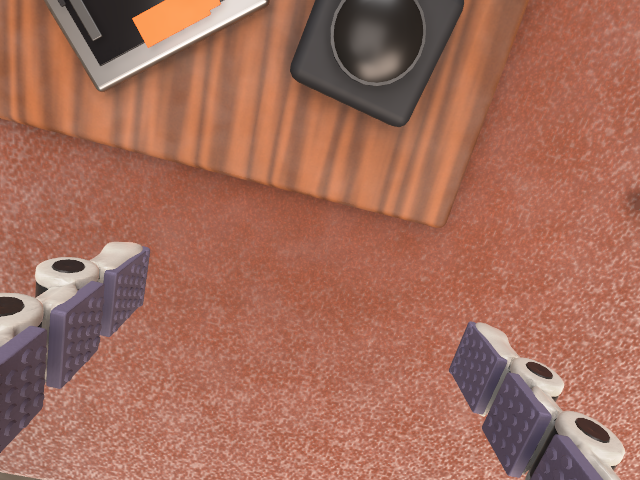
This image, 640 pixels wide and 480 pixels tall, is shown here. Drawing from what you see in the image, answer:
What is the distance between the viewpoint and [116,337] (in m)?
0.38

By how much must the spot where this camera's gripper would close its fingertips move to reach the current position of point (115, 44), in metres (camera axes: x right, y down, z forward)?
(-0.137, -0.161, 0.130)

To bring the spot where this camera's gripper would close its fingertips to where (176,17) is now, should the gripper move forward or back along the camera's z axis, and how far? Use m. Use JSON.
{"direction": "forward", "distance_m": 0.125}

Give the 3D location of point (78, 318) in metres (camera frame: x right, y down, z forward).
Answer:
(-0.060, 0.019, 0.100)

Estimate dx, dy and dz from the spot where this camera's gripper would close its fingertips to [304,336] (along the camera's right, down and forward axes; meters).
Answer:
(-0.010, 0.065, 0.232)

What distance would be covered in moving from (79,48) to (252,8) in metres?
0.12

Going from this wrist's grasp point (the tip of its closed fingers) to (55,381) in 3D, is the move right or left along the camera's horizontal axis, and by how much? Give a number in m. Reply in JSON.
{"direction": "left", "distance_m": 0.060}

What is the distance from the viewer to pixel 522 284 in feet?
1.19

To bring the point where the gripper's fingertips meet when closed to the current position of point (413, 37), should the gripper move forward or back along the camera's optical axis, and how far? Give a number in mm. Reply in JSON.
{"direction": "forward", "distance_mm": 101}

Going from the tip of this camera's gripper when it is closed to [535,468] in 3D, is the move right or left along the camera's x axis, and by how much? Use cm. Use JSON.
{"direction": "right", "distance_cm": 6.2}

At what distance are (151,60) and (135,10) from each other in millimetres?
31

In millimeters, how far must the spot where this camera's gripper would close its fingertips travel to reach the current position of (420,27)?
199

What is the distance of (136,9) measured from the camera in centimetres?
27.1

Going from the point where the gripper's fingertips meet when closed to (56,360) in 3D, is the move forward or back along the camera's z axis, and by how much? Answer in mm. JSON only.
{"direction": "back", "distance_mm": 50}

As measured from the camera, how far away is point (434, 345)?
384 millimetres

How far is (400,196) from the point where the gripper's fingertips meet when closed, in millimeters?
198

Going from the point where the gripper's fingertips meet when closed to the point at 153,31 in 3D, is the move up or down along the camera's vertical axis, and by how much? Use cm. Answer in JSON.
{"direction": "up", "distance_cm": 16.8}

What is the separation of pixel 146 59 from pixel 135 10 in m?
0.03

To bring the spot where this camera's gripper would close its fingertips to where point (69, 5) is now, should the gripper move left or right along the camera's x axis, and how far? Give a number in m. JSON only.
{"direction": "left", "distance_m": 0.164}

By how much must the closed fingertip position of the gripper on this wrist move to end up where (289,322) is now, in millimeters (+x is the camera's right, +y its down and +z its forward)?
(-24, 51, 227)
